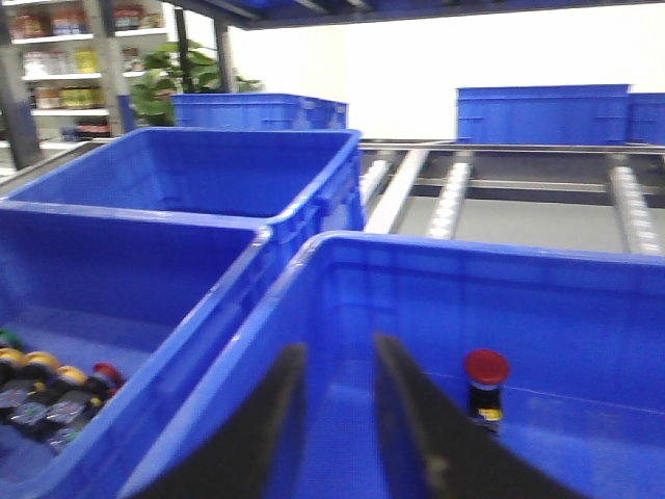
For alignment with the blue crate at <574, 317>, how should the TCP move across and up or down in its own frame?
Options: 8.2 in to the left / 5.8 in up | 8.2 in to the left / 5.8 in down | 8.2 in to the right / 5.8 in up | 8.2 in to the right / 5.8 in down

8.2 in to the right / 5.8 in down

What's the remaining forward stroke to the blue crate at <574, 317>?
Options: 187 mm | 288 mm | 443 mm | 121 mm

288 mm

